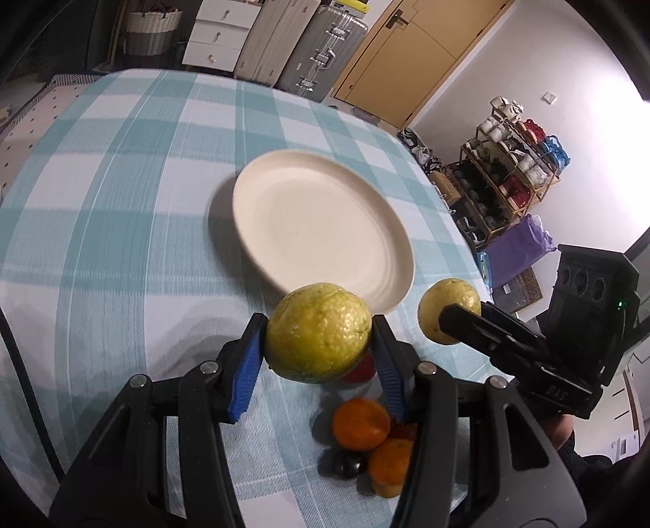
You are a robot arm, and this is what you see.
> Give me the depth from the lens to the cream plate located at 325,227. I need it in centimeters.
around 29.8 centimeters
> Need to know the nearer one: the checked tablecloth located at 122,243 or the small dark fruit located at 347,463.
the small dark fruit
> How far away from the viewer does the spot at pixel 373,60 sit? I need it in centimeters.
around 189.4 centimeters
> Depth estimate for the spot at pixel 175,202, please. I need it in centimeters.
around 22.0 centimeters
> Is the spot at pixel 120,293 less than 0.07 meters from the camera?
nope
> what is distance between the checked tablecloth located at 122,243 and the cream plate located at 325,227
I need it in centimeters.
around 22.3 centimeters
